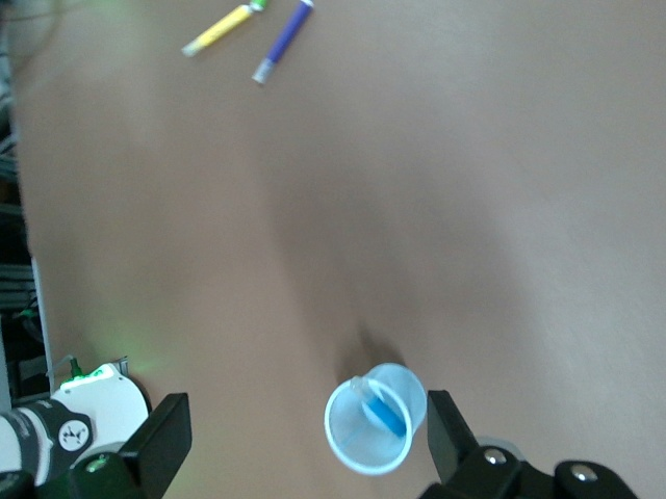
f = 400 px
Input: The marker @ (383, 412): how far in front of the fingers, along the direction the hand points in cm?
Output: 25.9 cm
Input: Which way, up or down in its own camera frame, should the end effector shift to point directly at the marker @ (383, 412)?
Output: down
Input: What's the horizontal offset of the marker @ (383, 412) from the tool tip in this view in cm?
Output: right: 6.6 cm
